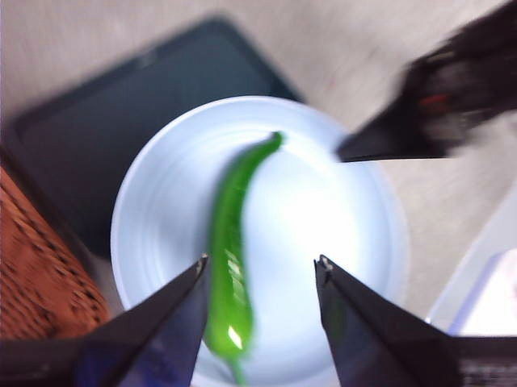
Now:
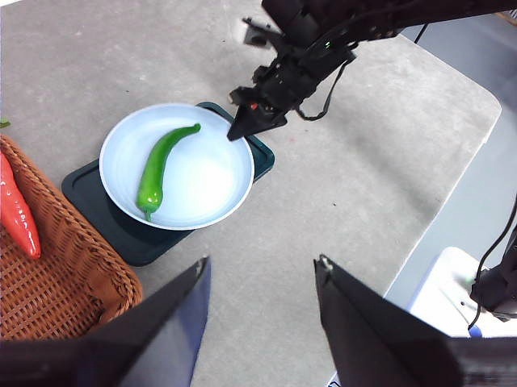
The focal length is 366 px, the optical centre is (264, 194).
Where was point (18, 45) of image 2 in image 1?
out of view
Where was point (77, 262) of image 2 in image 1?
[19, 258]
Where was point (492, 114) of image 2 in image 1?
out of view
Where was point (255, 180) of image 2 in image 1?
hidden
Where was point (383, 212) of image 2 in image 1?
[439, 198]
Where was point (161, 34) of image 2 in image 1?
out of view
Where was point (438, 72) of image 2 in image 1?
out of view
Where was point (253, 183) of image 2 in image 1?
hidden
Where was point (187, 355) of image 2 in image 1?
on the gripper
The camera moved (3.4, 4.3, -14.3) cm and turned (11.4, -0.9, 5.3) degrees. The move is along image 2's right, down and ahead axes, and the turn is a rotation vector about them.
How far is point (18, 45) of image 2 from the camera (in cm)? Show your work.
In image 1: out of view, so can't triangulate
Depth by eye ≈ 59.6 cm
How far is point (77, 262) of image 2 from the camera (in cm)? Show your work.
In image 1: (19, 258)
Lens distortion: small
Corrected for the turn = (19, 258) rotated by (-11.4, 0.9, -5.3) degrees = (23, 360)
Shift in y = 360 - 262 = 98 px
Pixels from centre = 360 - 194 = 166 px
Depth = (focal length · move down - pixels from centre · move ahead) / shift = (366 · 4.3 - 166 · (-14.3)) / 98 = (1573.8 - (-2373.8)) / 98 = 3947.6 / 98 = 40.3 cm
